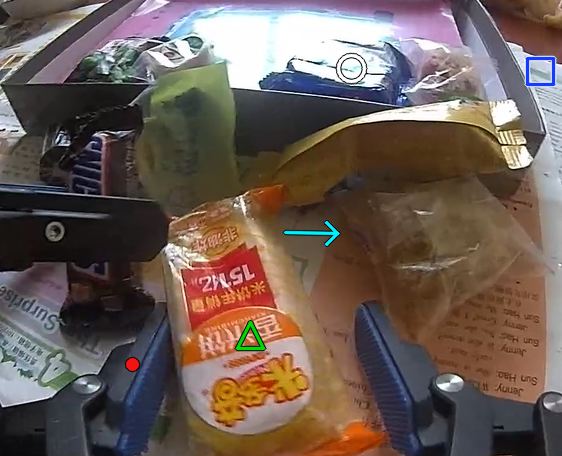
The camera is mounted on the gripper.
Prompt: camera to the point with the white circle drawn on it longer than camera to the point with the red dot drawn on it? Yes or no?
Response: yes

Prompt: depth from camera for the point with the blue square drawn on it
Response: It's 9.6 inches away.

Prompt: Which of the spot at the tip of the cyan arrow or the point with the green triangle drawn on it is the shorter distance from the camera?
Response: Looks like the point with the green triangle drawn on it.

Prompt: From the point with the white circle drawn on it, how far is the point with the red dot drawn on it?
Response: They're about 6.1 inches apart.

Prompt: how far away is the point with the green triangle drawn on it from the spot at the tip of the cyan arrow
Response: Just about 2.7 inches.

